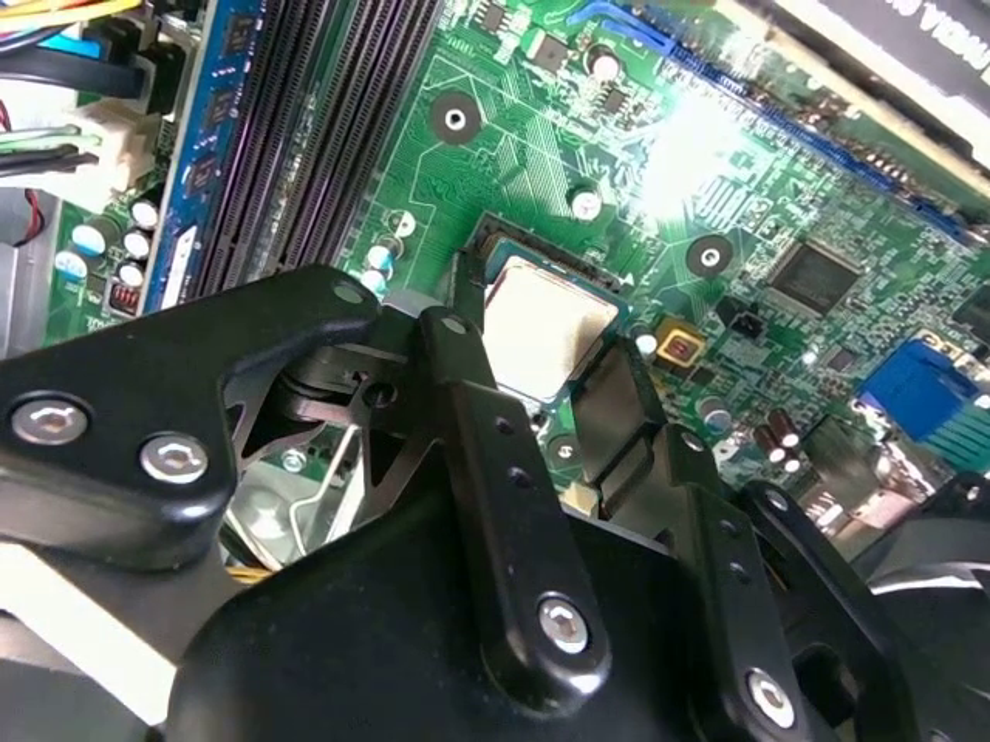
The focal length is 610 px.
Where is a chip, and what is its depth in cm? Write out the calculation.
Pixel: (812, 277)
Edge pixels: (798, 305), (829, 254)
Span in the image = sqrt((829 - 798)^2 + (305 - 254)^2) = 60 px
Actual span: about 1.6 cm
Depth = focal length * actual span / span in the image = 610 * 1.6 / 60 = 16.3 cm
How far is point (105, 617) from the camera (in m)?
0.057
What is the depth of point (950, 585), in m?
0.146
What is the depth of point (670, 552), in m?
0.094
